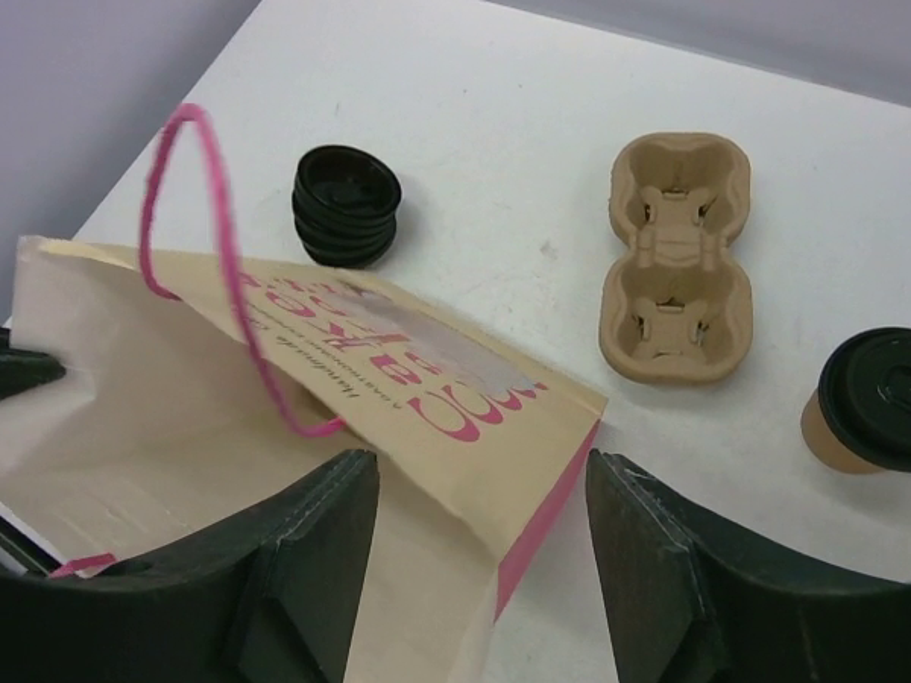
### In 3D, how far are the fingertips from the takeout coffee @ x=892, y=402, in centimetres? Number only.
30.5

